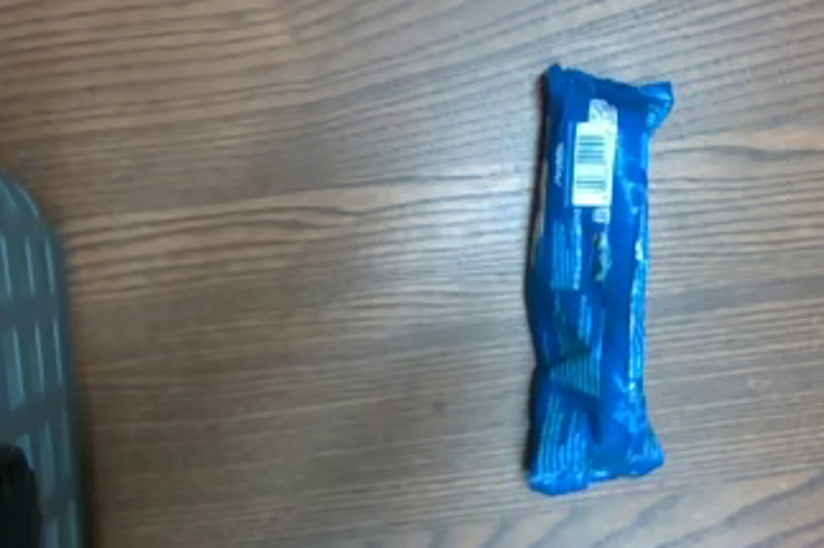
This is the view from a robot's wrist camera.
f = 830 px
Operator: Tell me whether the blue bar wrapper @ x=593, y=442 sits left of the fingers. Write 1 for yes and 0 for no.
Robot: 0
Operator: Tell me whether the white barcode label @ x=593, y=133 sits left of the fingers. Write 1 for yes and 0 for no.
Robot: 0
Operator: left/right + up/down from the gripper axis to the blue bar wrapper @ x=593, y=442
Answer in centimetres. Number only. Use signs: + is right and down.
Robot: 5.8, 18.5
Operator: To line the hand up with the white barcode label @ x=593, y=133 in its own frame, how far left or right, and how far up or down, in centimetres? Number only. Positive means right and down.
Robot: 5.8, 6.3
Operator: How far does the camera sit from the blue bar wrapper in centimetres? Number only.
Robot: 36.7
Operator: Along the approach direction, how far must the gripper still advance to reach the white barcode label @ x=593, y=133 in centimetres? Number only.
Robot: 27.5
